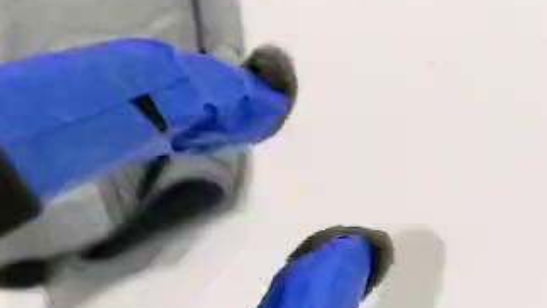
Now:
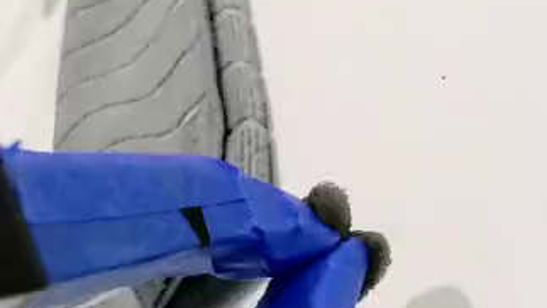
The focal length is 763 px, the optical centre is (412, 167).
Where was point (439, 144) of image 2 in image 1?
[419, 133]
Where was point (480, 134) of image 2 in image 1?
[459, 135]
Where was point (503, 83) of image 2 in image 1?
[488, 92]
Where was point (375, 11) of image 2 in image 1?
out of view
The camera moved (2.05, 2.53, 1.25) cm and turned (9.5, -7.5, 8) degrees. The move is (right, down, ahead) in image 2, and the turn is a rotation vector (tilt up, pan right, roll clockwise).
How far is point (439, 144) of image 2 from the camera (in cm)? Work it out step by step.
Match in image 1: (419, 133)
Lens distortion: small
Corrected for the turn = (419, 133) rotated by (-9.5, 7.5, -8) degrees = (524, 252)
Parallax in y = 252 − 144 = 108 px
Pixels from centre = 252 − 167 = 85 px
Depth = (focal length × move down − pixels from centre × move ahead) / parallax = (763 × 2.53 − 85 × 1.25) / 108 = (1930.39 − 106.25) / 108 = 1824.14 / 108 = 16.9 cm
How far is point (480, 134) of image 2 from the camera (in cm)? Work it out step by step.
Match in image 1: (459, 135)
Lens distortion: small
Corrected for the turn = (459, 135) rotated by (-9.5, 7.5, -8) degrees = (565, 249)
Parallax in y = 249 − 134 = 115 px
Pixels from centre = 249 − 167 = 82 px
Depth = (focal length × move down − pixels from centre × move ahead) / parallax = (763 × 2.53 − 82 × 1.25) / 115 = (1930.39 − 102.5) / 115 = 1827.89 / 115 = 15.9 cm
